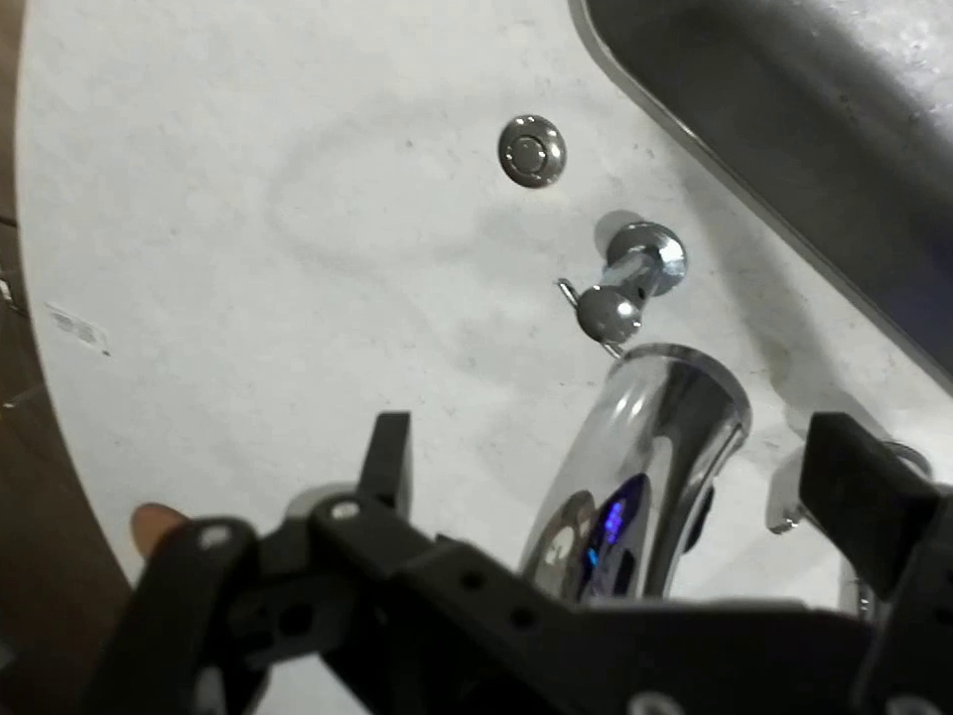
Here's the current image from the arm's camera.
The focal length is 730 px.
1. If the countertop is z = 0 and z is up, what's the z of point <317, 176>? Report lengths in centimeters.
Around 0.0 centimeters
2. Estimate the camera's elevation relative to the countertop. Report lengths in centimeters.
Around 43.2 centimeters
